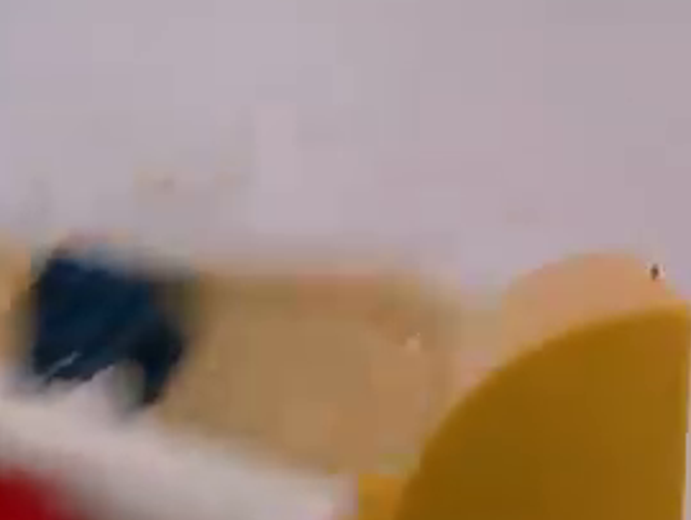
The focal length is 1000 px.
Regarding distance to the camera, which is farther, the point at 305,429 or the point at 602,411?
the point at 305,429

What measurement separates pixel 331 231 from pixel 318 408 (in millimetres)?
54

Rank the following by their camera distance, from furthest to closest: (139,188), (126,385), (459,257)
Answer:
(139,188) → (459,257) → (126,385)

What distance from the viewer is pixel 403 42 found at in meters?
0.314

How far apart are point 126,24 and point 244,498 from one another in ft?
0.606

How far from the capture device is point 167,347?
260mm

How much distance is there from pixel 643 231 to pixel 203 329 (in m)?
0.123

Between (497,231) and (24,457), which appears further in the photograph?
(497,231)

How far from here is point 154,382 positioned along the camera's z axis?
0.265m

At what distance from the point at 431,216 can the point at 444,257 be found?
14mm

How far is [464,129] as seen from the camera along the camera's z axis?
29.6 cm

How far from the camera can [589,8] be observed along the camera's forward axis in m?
0.306

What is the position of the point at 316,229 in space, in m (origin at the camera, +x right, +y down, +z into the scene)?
(-0.008, -0.009, 0.290)

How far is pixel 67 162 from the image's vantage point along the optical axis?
318 mm

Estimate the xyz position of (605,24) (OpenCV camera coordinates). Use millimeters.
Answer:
(80, -73, 303)

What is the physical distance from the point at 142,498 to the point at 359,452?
0.188 ft

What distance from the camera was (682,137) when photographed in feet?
0.918

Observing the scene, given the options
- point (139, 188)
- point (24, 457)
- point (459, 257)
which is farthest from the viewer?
point (139, 188)

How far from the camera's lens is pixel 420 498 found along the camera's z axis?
69 millimetres

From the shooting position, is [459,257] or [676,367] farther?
[459,257]

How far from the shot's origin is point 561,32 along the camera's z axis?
0.305 meters

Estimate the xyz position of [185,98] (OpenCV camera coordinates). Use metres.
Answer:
(-0.048, -0.050, 0.321)

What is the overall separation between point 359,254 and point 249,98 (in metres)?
0.067
